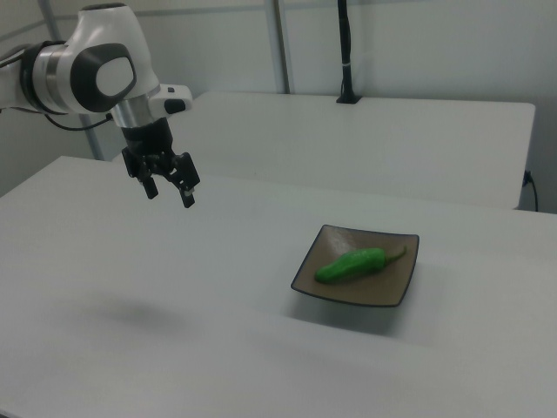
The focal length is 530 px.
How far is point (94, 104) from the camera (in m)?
0.73
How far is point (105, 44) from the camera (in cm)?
74.0
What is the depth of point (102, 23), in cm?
74.4
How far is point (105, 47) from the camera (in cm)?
73.6
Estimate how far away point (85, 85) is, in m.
0.71
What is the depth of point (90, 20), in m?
0.74
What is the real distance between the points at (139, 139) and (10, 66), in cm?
20.9
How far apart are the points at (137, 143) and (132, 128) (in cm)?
3.1
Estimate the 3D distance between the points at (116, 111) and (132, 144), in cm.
6.1
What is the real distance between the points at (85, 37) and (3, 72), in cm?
12.3
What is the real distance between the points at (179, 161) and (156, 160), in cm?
5.6
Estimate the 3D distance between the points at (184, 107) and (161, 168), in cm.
11.6
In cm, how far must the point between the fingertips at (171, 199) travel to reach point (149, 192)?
4.5
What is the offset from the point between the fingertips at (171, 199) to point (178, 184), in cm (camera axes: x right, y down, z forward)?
2.6, -2.6, -6.2
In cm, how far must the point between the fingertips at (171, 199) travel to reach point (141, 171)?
7.4
